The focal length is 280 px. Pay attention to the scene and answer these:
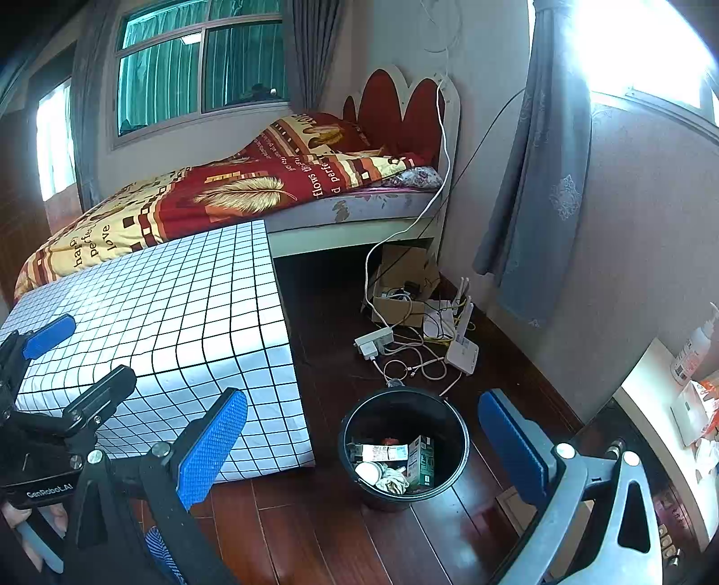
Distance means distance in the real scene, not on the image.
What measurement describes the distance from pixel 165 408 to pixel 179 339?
13.1 centimetres

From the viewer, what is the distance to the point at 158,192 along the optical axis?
33.38 inches

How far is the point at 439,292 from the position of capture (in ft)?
4.002

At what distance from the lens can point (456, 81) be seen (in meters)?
0.770

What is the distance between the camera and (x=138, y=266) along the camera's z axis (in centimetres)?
55.7

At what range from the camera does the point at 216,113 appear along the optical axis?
153.2cm

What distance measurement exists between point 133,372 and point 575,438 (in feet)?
3.191

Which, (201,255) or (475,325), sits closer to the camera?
(201,255)

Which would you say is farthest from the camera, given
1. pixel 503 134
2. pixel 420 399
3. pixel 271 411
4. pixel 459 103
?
pixel 459 103

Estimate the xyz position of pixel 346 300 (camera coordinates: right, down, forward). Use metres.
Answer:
(-0.067, -0.039, 1.177)

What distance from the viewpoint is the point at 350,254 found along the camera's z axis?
1.441 metres

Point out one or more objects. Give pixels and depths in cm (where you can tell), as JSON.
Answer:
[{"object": "pale side table", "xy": [665, 404]}, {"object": "black trash bin", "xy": [405, 445]}, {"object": "small green carton", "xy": [422, 461], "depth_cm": 50.2}, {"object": "white checked cloth", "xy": [170, 324], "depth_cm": 38.3}]

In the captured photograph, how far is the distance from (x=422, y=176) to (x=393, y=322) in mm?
566

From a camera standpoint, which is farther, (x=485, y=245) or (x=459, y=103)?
(x=459, y=103)

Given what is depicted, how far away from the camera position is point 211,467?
7.4 centimetres

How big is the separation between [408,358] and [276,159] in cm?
106.5

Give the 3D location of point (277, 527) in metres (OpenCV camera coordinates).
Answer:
(-0.198, 0.508, 0.475)

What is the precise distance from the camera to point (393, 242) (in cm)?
116.6
